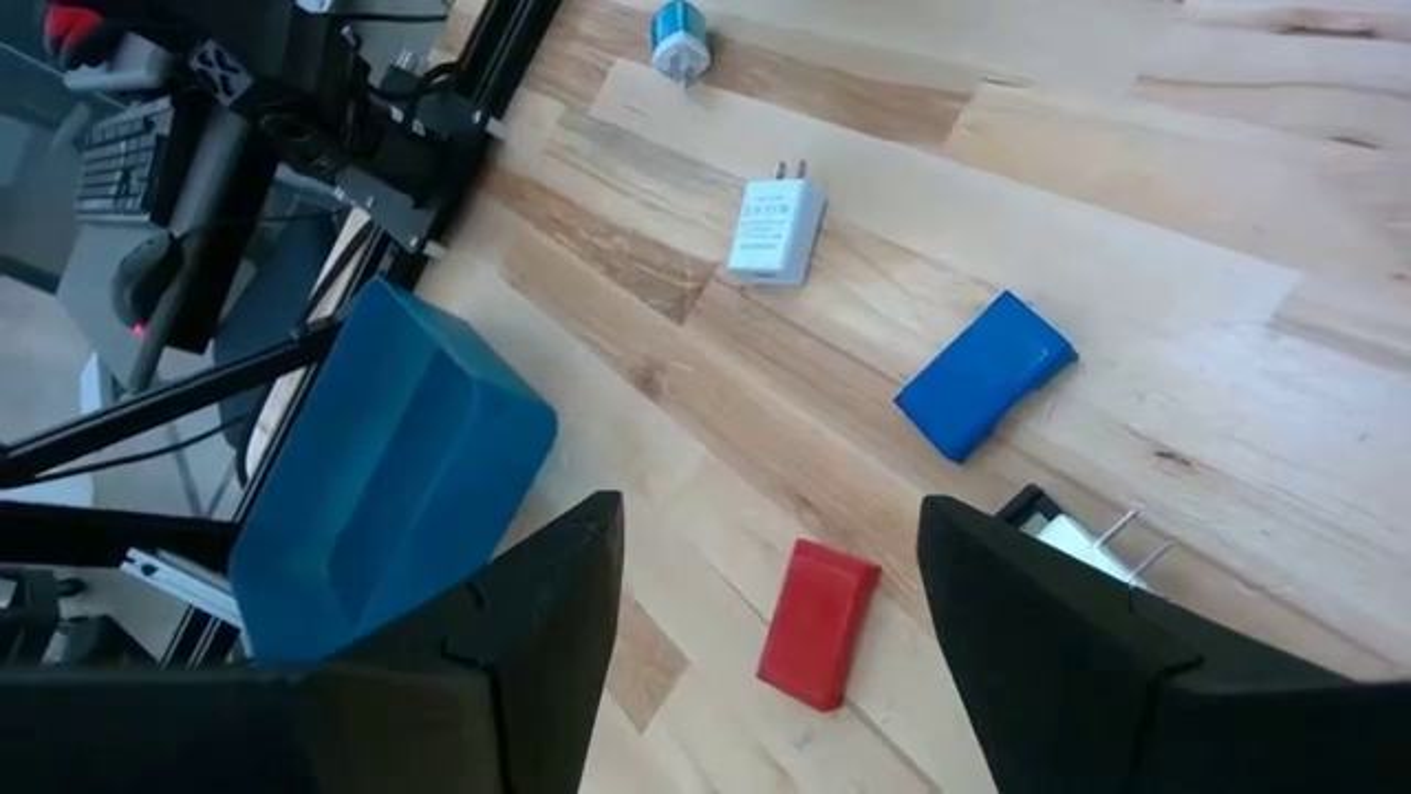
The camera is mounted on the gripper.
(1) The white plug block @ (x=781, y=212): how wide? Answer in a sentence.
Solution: It's about 3.9 cm across.
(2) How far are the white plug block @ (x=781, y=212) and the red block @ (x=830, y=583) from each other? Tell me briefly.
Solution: 17.5 cm
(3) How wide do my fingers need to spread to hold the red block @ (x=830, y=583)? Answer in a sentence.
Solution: I'd put it at 3.5 cm.
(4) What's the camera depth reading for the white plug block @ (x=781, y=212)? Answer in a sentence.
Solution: Its depth is about 34.7 cm.
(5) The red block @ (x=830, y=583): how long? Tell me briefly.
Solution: Maybe 6.2 cm.
